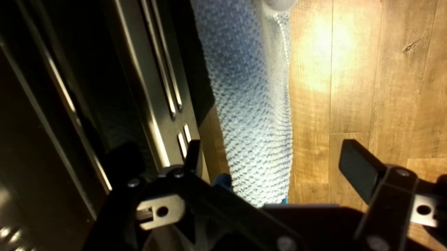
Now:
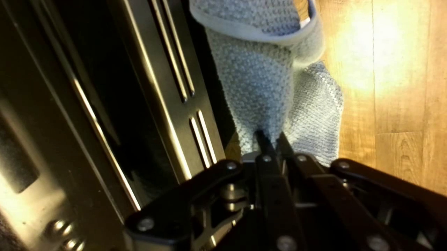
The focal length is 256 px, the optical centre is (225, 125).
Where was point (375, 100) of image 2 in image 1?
[331, 102]
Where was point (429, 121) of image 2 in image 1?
[374, 123]
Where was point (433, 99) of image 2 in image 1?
[379, 103]
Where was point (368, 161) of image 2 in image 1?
[322, 158]
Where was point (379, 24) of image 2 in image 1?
[338, 32]
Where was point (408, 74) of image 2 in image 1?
[359, 80]
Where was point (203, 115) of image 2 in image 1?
[189, 127]
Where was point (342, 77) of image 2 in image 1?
[303, 79]
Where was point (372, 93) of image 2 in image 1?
[328, 96]
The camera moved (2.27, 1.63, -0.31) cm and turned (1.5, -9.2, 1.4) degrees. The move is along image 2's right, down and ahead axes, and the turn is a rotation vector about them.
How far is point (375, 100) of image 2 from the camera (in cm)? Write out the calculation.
Match in image 1: (331, 102)
Lens distortion: small
Corrected for the turn = (331, 102) rotated by (-1.5, 9.2, -1.4) degrees = (382, 104)
Shift in x = 382 - 375 = 7 px, too small to triangulate
Depth by eye ≈ 95.3 cm
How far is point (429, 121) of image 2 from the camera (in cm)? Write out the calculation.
Match in image 1: (374, 123)
Lens distortion: small
Corrected for the turn = (374, 123) rotated by (-1.5, 9.2, -1.4) degrees = (435, 125)
Shift in x = 435 - 429 = 6 px, too small to triangulate
Depth by eye ≈ 92.7 cm
